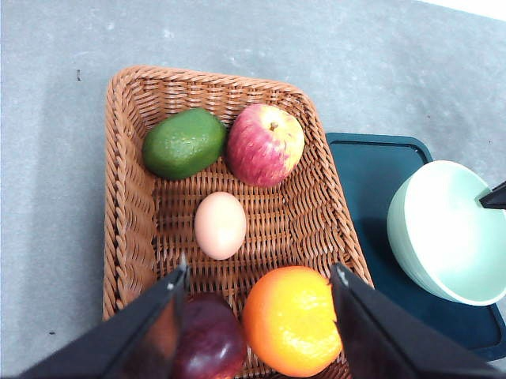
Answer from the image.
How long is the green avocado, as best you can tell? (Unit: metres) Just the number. 0.077
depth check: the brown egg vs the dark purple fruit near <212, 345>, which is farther brown egg
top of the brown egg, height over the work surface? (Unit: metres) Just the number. 0.048
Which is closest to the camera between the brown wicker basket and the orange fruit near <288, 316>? orange fruit
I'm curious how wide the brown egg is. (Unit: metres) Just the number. 0.043
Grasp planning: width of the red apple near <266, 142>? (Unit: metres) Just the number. 0.068
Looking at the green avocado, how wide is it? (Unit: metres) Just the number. 0.052
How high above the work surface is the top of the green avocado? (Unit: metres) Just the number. 0.066
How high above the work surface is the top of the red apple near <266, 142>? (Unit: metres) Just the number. 0.079
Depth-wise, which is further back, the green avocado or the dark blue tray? dark blue tray
